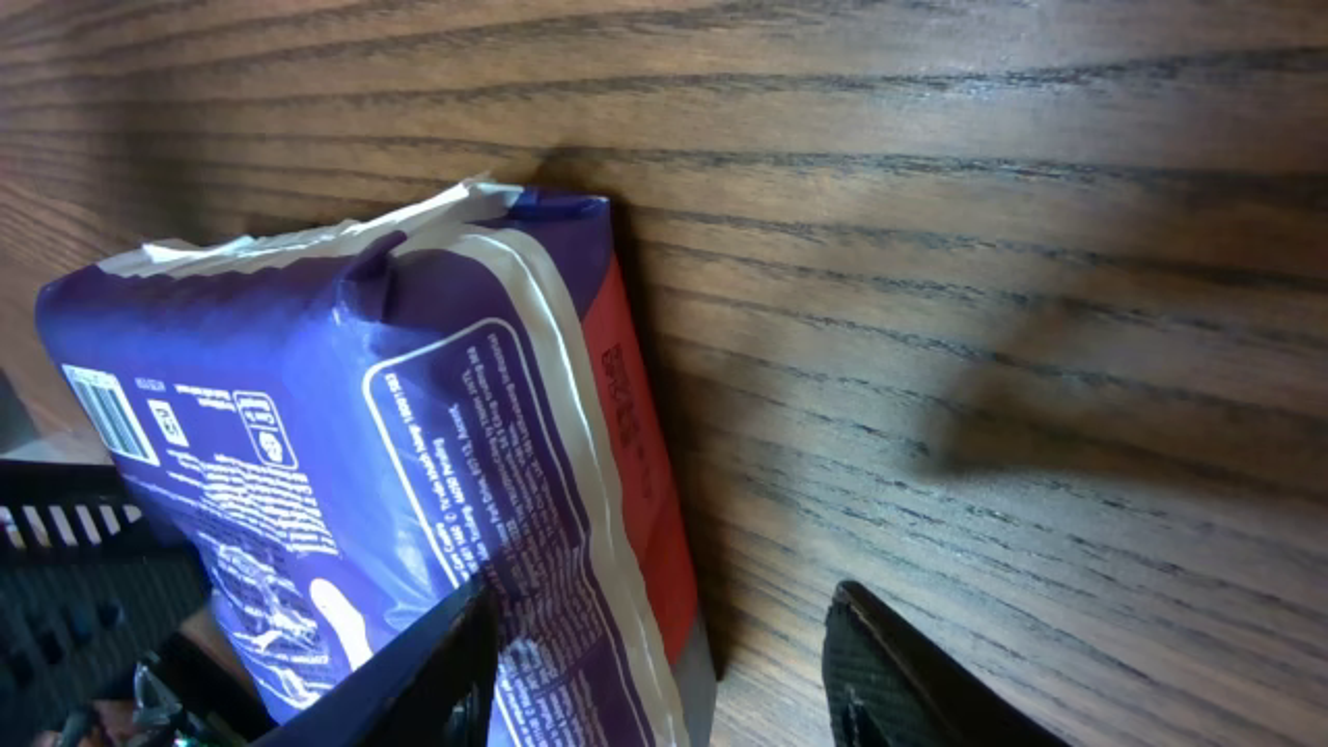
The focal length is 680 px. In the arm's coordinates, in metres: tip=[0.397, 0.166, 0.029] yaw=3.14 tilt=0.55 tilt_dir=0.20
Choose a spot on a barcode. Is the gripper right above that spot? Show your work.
Barcode: at (98, 393)
Where the gripper would land: (760, 477)
Offset right in the image ≈ -0.116 m
Offset up in the image ≈ 0.008 m
Image right, in the arm's axes = (cos(yaw), sin(yaw)) = (cos(3.14), sin(3.14)) = (-1.000, 0.002)
Image up, in the arm's axes = (-sin(yaw), cos(yaw)) = (-0.002, -1.000)
Move = offset right × image right + offset up × image up = -0.116 × (-1.000, 0.002) + 0.008 × (-0.002, -1.000) = (0.116, -0.008) m
New position = tip + move = (0.397, 0.166) + (0.116, -0.008) = (0.513, 0.158) m
Distance to move = √(0.116² + (-0.008)²) = 0.116 m
Lined up (within 0.02 m)? 0.116 ≥ 0.02, so no
